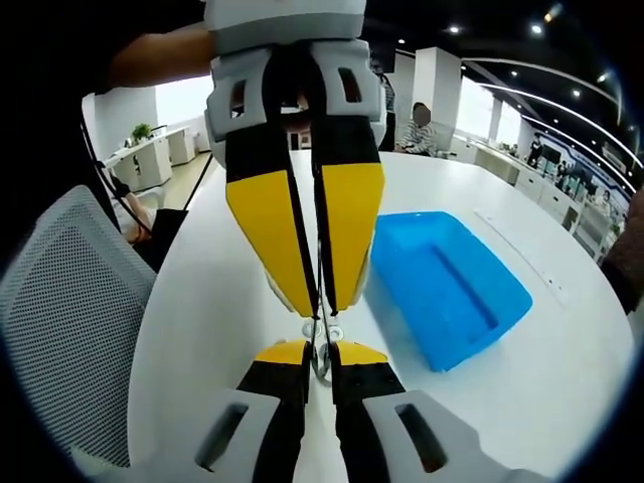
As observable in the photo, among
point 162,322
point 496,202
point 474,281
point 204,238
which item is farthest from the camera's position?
point 496,202

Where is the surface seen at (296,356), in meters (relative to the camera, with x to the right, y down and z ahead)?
(-0.012, 0.050, 0.086)

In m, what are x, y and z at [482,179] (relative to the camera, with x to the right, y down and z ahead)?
(0.615, -0.257, 0.623)

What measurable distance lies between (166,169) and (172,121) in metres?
1.466

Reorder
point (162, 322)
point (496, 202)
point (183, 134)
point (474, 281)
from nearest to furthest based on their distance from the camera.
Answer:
1. point (162, 322)
2. point (474, 281)
3. point (496, 202)
4. point (183, 134)

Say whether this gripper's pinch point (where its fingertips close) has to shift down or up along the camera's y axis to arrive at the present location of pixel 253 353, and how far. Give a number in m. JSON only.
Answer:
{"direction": "down", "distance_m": 0.025}

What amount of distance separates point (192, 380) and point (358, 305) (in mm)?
165

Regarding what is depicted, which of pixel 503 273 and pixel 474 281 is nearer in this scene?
pixel 503 273

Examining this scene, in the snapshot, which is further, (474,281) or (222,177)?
(222,177)

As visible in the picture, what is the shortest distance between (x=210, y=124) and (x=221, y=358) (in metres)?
0.164

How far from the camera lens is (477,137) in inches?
141.52

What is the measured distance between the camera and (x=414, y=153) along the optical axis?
2.012 meters

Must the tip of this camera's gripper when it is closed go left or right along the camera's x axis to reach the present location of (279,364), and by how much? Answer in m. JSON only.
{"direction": "left", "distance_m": 0.022}

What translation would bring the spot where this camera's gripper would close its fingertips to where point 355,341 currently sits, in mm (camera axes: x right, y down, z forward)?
(23, 18, 39)

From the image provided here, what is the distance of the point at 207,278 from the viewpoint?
20.9 centimetres

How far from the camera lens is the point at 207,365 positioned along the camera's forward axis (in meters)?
0.134

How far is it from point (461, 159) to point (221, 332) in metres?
3.399

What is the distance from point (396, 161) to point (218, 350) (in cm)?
68.3

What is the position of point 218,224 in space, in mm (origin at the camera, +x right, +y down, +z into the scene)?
(-158, -32, 293)

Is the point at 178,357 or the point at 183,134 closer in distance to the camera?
the point at 178,357

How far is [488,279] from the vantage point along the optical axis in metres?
0.182

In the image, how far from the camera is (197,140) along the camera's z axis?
3.320 metres

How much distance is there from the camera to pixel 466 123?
337.3 centimetres

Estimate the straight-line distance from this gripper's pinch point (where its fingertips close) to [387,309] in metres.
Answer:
0.088

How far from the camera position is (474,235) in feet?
0.671

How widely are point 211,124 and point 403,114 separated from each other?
15.226ft

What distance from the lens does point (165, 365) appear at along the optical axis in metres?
0.123
